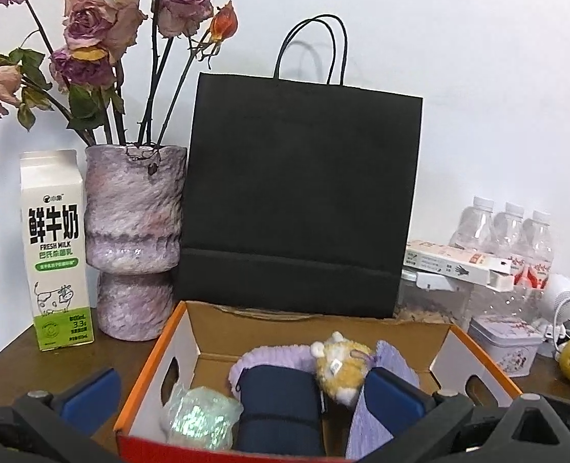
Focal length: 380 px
The z-distance from the camera to the surface at (32, 131) is 48.6 centimetres.
The z-distance from the camera to the surface at (409, 437) is 7.2 centimetres.
The z-distance from the camera to the surface at (292, 161) is 41.0 centimetres.
The z-distance from the camera to the surface at (302, 362) is 34.6 centimetres.
The z-distance from the camera to the surface at (181, 113) is 50.0 centimetres.
The z-distance from the camera to the surface at (9, 308) is 53.6 centimetres.
Measured from the camera, the surface at (291, 182) is 41.3 centimetres away.
Straight-line distance, the surface at (409, 437) to the surface at (9, 308): 69.4 centimetres.
